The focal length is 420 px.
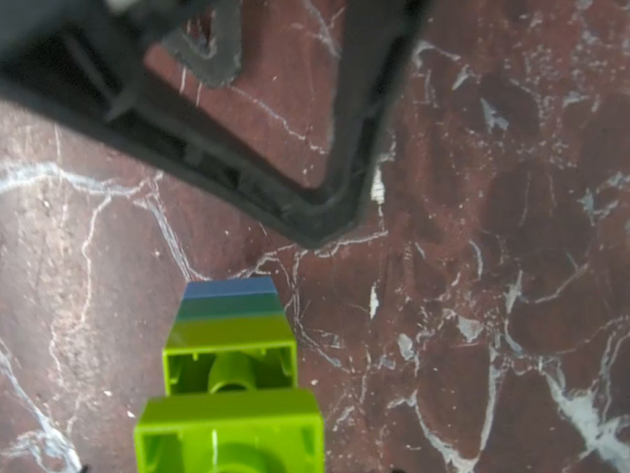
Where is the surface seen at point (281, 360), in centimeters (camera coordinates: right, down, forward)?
(-0.9, 2.8, 9.9)

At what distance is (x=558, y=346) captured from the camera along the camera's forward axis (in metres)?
0.232

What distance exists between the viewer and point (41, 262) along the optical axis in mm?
173

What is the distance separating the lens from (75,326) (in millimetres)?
181

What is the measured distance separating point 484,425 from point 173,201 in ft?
0.624

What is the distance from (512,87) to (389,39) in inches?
6.34

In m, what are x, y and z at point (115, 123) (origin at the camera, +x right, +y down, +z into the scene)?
(-0.026, -0.014, 0.050)

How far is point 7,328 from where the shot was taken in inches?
6.85

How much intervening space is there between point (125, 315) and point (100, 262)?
26mm

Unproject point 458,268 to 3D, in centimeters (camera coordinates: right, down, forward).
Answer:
(6.5, 1.5, 21.5)

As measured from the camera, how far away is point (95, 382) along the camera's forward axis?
187 millimetres

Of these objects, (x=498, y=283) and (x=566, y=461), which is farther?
(x=566, y=461)

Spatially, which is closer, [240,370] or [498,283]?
[240,370]

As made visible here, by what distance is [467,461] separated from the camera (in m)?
0.234

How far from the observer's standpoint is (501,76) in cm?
20.5

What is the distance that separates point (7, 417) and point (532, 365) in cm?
26.5

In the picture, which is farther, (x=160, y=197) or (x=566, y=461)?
(x=566, y=461)

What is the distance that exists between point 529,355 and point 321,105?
0.509ft

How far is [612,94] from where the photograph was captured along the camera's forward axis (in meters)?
0.216

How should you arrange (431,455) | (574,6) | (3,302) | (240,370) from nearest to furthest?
1. (240,370)
2. (3,302)
3. (574,6)
4. (431,455)

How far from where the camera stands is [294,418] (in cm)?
6.9

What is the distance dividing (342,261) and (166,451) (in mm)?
141

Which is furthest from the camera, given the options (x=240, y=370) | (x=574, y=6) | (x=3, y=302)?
(x=574, y=6)
